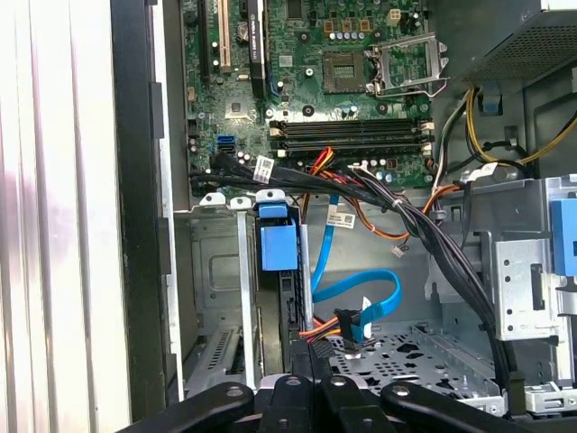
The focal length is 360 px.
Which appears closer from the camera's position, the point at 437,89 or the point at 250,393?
the point at 250,393

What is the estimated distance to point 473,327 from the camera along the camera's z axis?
31.2cm

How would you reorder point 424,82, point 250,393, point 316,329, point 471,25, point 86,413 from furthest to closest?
point 86,413
point 424,82
point 471,25
point 316,329
point 250,393

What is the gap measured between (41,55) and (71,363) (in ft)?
1.037

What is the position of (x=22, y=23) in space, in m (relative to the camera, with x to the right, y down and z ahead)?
(-0.268, -0.200, 0.361)

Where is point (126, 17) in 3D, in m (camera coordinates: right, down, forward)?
(-0.087, -0.111, 0.193)

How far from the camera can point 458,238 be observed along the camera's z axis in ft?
1.042

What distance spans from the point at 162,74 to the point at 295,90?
181 mm

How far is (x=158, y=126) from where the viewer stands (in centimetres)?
19.9

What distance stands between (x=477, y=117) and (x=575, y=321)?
232 mm

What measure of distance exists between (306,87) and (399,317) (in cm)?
25.5

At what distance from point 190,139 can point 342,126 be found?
0.147 meters

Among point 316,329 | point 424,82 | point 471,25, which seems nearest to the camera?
point 316,329

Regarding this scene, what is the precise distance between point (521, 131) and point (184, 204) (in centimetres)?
35.4

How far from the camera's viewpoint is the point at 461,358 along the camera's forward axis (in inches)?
11.15

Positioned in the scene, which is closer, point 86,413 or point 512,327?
point 512,327

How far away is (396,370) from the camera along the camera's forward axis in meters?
0.282

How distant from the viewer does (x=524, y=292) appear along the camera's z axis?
217 mm

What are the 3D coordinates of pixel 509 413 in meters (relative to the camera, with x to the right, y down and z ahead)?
(0.135, 0.116, 0.213)

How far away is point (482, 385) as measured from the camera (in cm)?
23.8

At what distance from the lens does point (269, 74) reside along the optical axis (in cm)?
32.3

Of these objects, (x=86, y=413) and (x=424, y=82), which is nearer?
(x=424, y=82)

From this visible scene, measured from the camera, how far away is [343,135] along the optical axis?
349 millimetres
